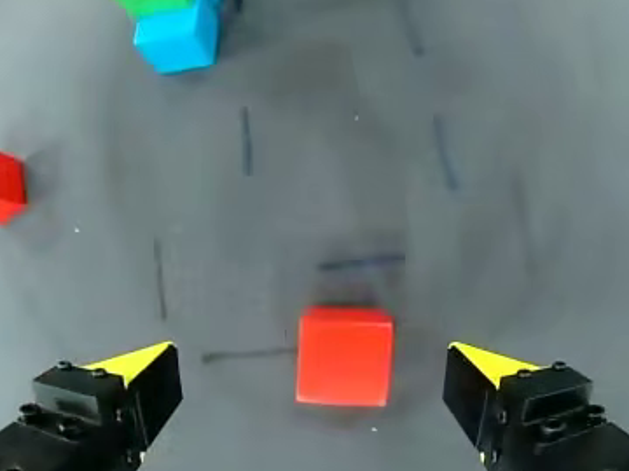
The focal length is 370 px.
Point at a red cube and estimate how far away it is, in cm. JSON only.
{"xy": [343, 370], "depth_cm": 11.3}
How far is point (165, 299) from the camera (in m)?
0.149
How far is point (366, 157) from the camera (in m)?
0.152
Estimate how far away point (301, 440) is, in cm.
13.9
